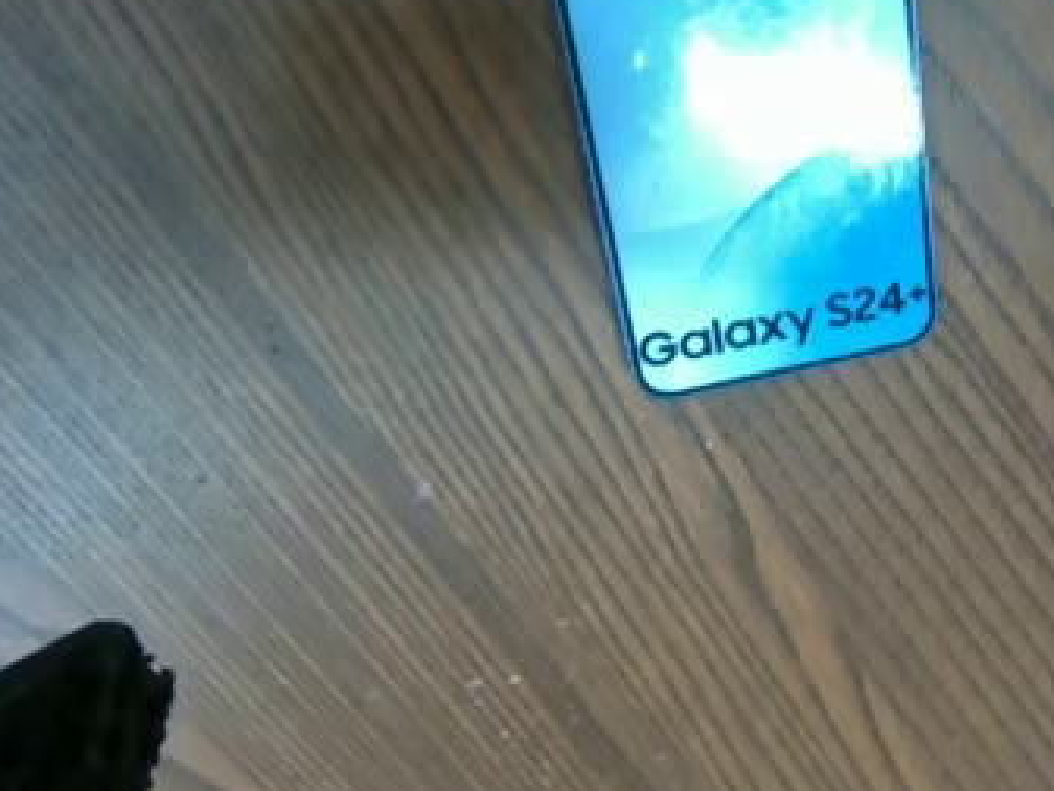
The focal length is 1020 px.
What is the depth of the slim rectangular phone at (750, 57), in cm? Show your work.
True span ≈ 7.5 cm
Edge pixels: (571, 78), (914, 39)
Span in pixels = √((914 - 571)² + (78 - 39)²) = 345 px
Distance = focal length · true span / span in pixels = 1020 · 7.5 / 345 = 22.2 cm
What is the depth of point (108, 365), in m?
0.235
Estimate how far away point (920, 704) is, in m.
0.306
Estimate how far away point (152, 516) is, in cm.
25.0
